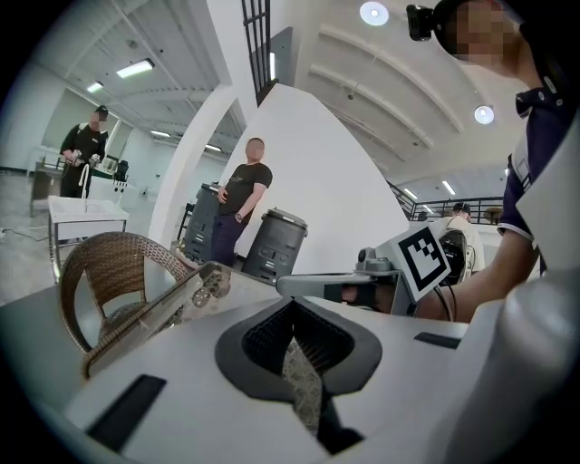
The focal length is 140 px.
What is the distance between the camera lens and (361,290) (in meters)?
0.119

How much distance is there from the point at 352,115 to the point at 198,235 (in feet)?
20.696

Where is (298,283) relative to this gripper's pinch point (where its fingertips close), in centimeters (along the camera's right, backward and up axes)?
(-0.1, -2.6, 0.0)

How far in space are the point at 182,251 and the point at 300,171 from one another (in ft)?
6.655

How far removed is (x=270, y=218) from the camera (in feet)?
4.956

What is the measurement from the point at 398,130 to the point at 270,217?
617.4 centimetres

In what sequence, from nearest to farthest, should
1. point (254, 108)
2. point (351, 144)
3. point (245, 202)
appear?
point (245, 202) < point (254, 108) < point (351, 144)

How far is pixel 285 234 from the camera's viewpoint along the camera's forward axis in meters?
1.514

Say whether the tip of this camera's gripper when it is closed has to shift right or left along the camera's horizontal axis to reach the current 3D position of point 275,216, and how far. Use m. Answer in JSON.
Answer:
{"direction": "left", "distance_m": 0.188}

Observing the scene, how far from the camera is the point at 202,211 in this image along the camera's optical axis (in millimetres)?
1347

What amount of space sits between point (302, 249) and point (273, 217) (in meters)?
0.936

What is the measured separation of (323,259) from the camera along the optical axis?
2.295m

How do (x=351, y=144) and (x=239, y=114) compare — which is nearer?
(x=239, y=114)

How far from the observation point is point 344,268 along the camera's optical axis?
236.0cm

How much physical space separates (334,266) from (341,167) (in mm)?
1774

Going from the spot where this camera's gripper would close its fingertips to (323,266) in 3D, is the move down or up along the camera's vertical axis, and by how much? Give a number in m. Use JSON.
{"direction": "down", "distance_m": 0.561}

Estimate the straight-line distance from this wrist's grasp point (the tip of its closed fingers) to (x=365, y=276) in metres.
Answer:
0.064

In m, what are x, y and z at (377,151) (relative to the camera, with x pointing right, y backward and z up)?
(4.036, -5.274, 3.760)

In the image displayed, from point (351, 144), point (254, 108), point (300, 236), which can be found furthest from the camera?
point (351, 144)

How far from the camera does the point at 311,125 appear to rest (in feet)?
6.854

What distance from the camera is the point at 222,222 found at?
109.8 cm

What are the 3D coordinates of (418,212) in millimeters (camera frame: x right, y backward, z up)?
(5108, -4328, 773)

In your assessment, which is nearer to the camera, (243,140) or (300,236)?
(300,236)

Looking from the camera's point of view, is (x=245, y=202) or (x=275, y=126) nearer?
(x=245, y=202)

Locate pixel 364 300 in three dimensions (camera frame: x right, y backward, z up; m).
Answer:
(0.071, -0.115, -0.067)

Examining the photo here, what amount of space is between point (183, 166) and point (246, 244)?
1.374 meters

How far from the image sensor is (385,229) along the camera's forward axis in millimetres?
2393
